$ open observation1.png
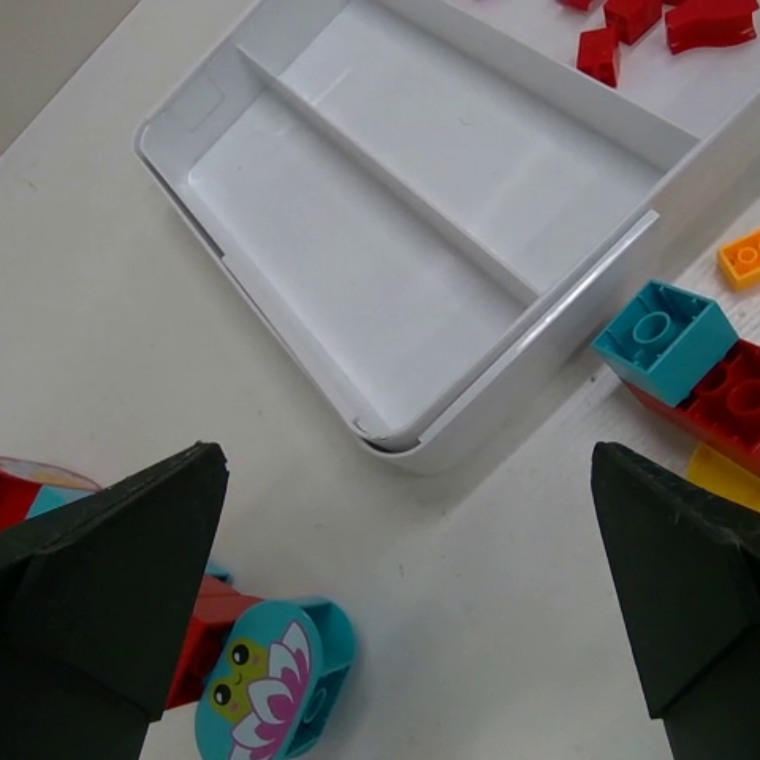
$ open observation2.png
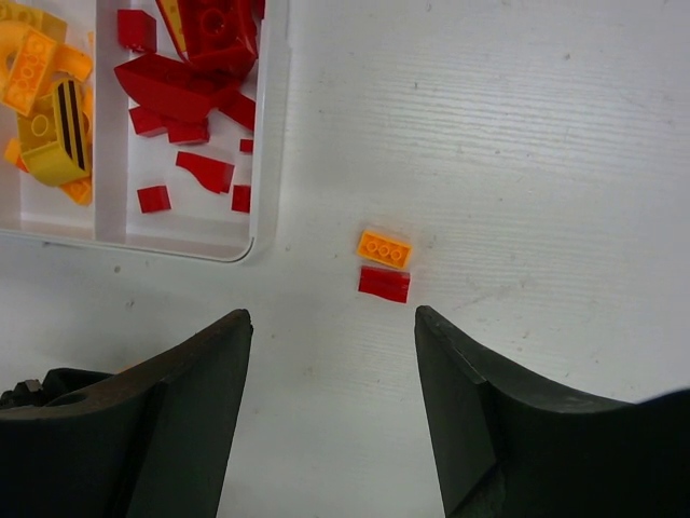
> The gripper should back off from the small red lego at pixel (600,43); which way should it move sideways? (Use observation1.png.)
left
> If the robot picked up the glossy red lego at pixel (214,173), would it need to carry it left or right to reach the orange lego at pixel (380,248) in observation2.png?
right
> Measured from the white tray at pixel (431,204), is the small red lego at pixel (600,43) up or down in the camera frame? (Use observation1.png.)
up
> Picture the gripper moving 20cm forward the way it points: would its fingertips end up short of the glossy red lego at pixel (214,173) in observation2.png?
no
